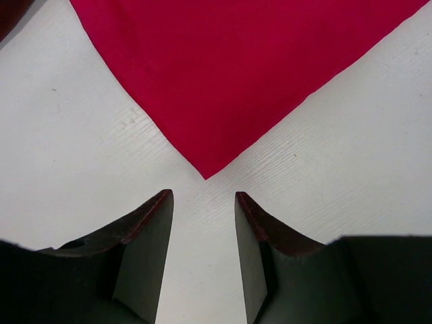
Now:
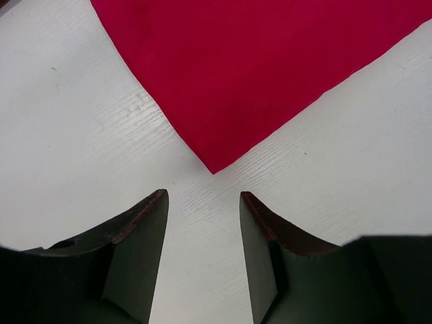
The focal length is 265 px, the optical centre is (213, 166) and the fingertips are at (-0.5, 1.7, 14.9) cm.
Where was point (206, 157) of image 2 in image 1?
[198, 164]
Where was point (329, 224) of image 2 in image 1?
[323, 222]
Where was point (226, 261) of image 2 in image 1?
[224, 261]
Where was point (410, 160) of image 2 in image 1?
[401, 156]
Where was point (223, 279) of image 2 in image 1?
[222, 279]
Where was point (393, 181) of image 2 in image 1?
[385, 178]
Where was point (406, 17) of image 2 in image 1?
[387, 16]
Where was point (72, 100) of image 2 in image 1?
[72, 117]
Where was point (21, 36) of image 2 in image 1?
[23, 62]
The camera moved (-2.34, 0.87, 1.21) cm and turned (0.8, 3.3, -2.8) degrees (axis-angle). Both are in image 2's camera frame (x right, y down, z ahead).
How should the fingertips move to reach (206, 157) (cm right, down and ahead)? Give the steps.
Match in image 1: (198, 164)
Lens distortion: small
Without the rotation = (198, 164) rotated by (-0.8, -3.3, 2.8) degrees = (183, 167)
Parallax in x = 183 - 206 = -23 px
Pixels from centre = 183 - 213 = -30 px
Depth = (focal length * move right - pixels from centre * move ahead) / parallax = (265 * (-2.34) - (-30) * 1.21) / (-23) = (-620.1 - (-36.3)) / (-23) = -583.8 / (-23) = 25.4 cm
Right of the camera = (x - centre x) * depth / focal length = (206 - 213) * 25.4 / 265 = -0.7 cm
Down from the camera = (y - centre y) * depth / focal length = (157 - 166) * 25.4 / 265 = -0.9 cm
Offset = (right, down, depth) - fingertips = (-0.7, -0.9, 25.4) - (-0.5, 1.7, 14.9) = (-0.2, -2.6, 10.5) cm
Between the fingers? no
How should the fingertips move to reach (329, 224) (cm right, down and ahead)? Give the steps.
Match in image 1: (323, 222)
Lens distortion: small
Without the rotation = (323, 222) rotated by (-0.8, -3.3, 2.8) degrees = (303, 229)
Parallax in x = 303 - 329 = -26 px
Pixels from centre = 303 - 213 = 90 px
Depth = (focal length * move right - pixels from centre * move ahead) / parallax = (265 * (-2.34) - 90 * 1.21) / (-26) = (-620.1 - 108.9) / (-26) = -729 / (-26) = 28.0 cm
Right of the camera ≈ 12.4 cm
Down from the camera ≈ 6.2 cm
Offset = (right, down, depth) - fingertips = (12.4, 6.2, 28.0) - (-0.5, 1.7, 14.9) = (12.9, 4.5, 13.1) cm
Between the fingers? no
